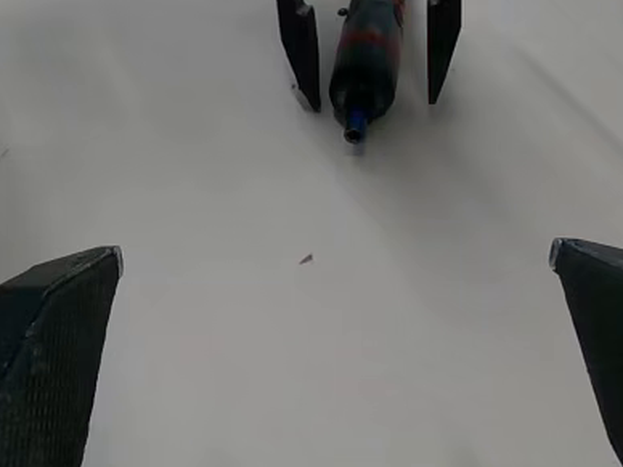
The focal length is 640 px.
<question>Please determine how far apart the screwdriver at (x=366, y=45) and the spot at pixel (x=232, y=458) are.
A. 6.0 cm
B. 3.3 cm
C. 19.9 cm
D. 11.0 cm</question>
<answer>C</answer>
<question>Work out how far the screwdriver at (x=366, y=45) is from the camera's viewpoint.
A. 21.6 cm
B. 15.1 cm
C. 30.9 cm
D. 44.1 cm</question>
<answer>C</answer>
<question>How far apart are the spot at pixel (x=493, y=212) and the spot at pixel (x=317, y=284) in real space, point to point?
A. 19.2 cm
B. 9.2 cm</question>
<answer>B</answer>
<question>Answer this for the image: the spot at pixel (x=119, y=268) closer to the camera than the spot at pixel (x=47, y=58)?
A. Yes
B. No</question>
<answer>A</answer>
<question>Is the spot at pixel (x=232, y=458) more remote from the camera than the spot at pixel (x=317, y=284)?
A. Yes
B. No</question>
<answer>B</answer>
